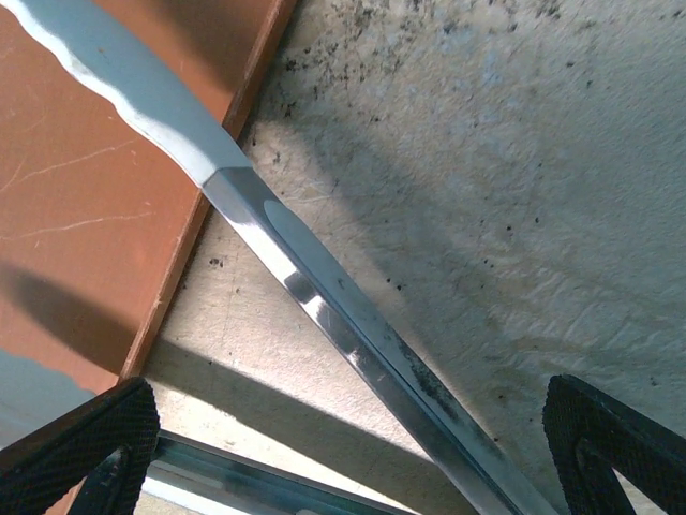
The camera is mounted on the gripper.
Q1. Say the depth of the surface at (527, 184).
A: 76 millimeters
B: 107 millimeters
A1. B: 107 millimeters

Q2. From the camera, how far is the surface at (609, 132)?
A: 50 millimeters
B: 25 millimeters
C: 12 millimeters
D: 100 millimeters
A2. D: 100 millimeters

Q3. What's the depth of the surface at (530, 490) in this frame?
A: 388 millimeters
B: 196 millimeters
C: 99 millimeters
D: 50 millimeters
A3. C: 99 millimeters

